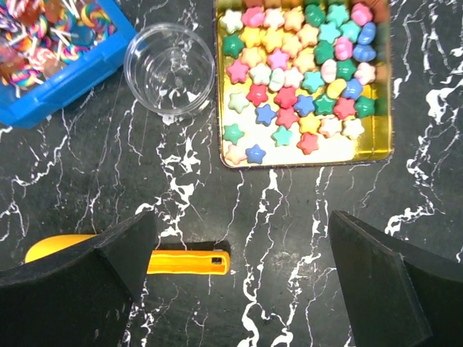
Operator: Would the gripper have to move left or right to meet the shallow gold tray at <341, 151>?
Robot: That's right.
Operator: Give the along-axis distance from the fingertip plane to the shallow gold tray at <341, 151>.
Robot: The shallow gold tray at <341, 151> is 16.4cm ahead.
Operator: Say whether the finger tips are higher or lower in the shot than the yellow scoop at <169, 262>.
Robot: In the shot, the finger tips appear higher than the yellow scoop at <169, 262>.
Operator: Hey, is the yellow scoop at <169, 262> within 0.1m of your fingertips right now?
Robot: nope
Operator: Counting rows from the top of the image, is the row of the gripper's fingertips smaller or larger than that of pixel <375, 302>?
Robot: The row number is smaller for the gripper's fingertips.
